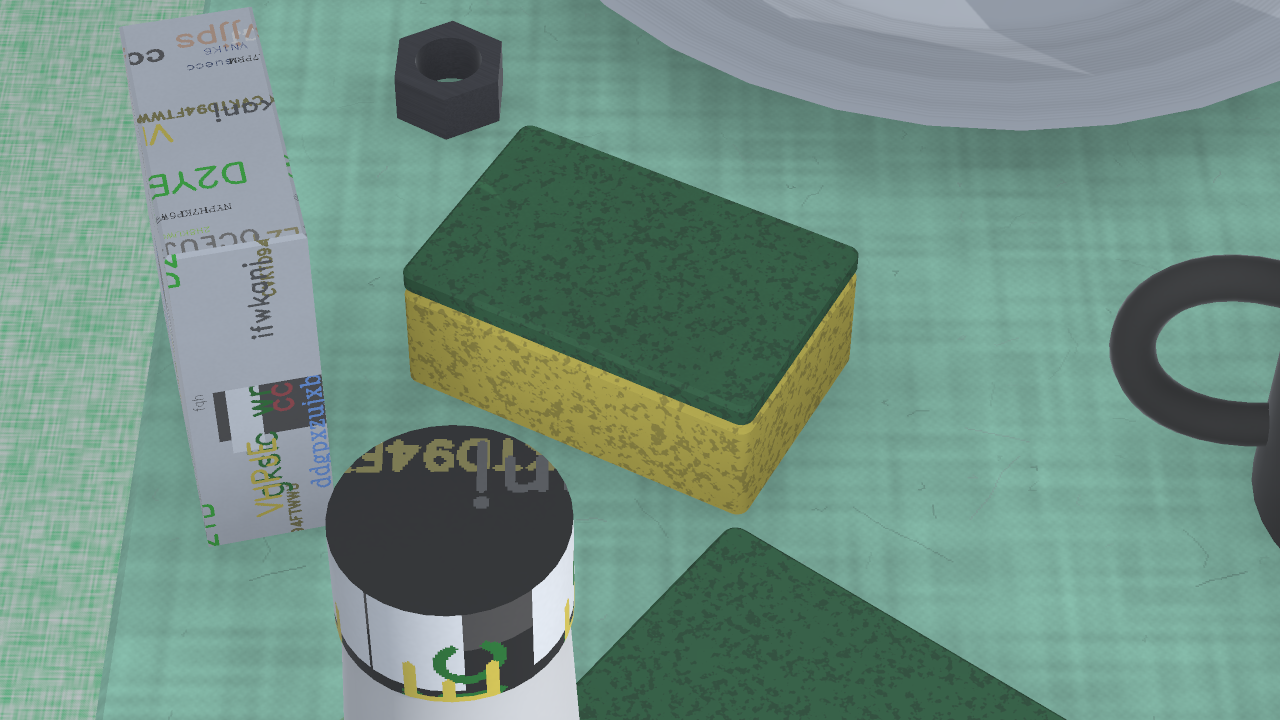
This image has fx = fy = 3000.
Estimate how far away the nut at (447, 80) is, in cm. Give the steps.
Actual span ≈ 2.7 cm
Edges: (394, 80), (502, 80)
Apparent span = 502 − 394 = 108 px
Distance = focal length × actual span ÷ apparent span = 3000 × 2.7 ÷ 108 = 75.0 cm
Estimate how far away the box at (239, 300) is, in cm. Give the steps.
Actual span ≈ 11.4 cm
Edges: (194, 15), (276, 534)
Apparent span = √((276 − 194)² + (534 − 15)²) = 525 px
Distance = focal length × actual span ÷ apparent span = 3000 × 11.4 ÷ 525 = 65.1 cm
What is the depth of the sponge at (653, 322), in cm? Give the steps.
Actual span ≈ 9.5 cm
Edges: (435, 231), (825, 394)
Apparent span = √((825 − 435)² + (394 − 231)²) = 423 px
Distance = focal length × actual span ÷ apparent span = 3000 × 9.5 ÷ 423 = 67.4 cm
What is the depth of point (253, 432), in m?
0.631
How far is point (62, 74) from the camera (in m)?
1.926
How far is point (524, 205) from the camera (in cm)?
67.6
